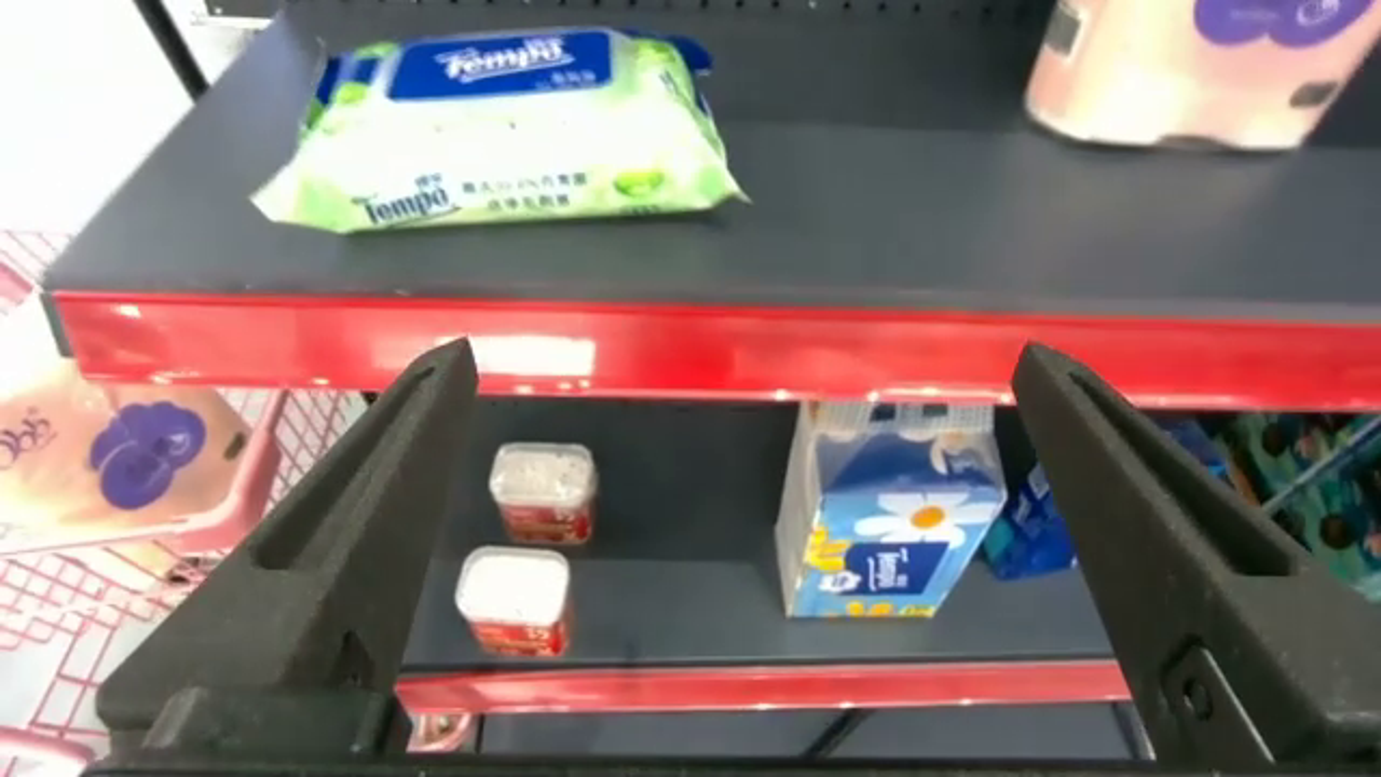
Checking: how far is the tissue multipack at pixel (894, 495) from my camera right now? roughly 502 mm
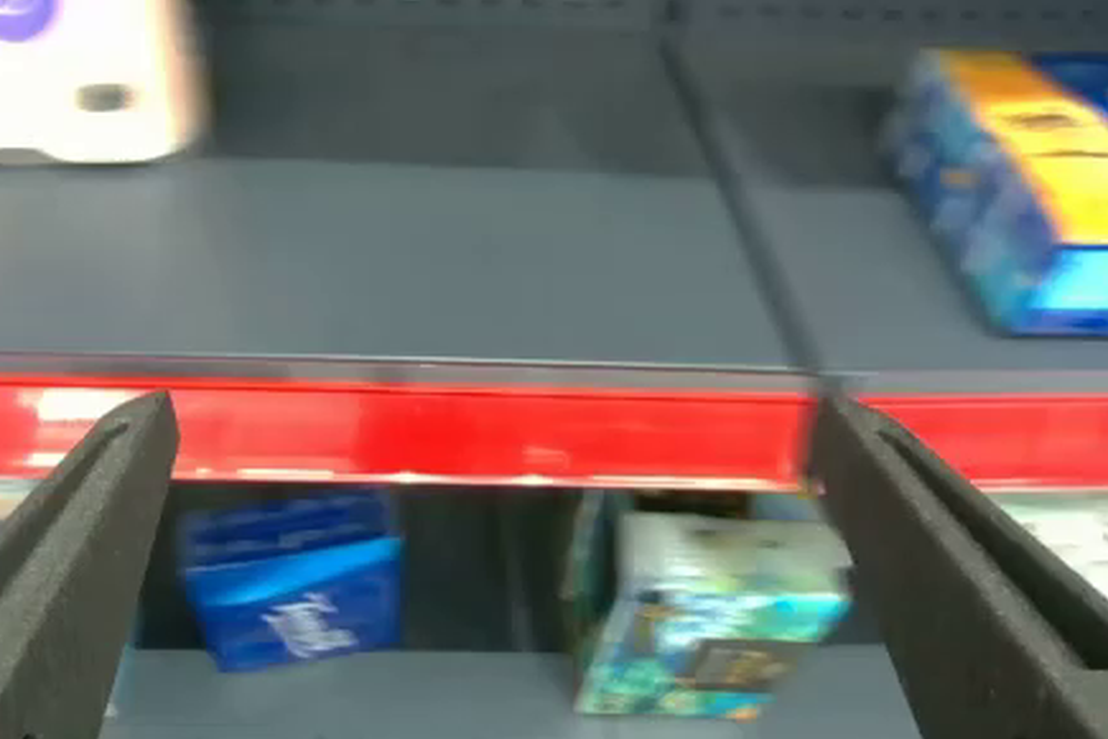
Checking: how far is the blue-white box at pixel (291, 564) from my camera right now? roughly 578 mm
